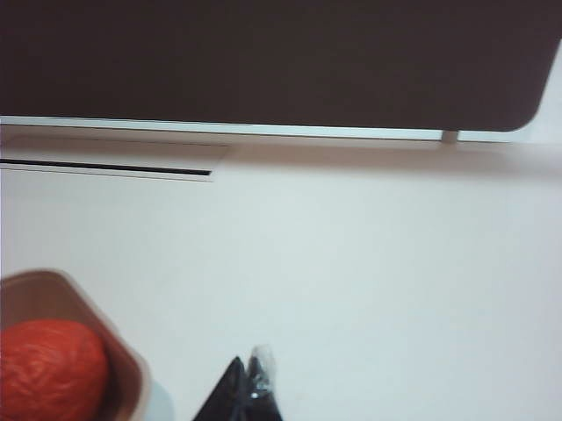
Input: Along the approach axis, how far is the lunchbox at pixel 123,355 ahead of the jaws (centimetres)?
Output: 9.7 centimetres more.
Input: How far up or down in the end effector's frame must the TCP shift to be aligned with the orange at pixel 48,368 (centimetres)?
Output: Shift 10.2 centimetres down.
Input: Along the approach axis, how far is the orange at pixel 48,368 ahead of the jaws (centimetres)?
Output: 7.3 centimetres more.
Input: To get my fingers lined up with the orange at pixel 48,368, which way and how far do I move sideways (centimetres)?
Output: Best guess: 11.9 centimetres left.
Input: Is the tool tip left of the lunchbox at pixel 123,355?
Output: no
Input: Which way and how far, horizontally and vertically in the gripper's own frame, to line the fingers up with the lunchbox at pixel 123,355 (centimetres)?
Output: You'd move 9.2 centimetres left and 12.1 centimetres down.
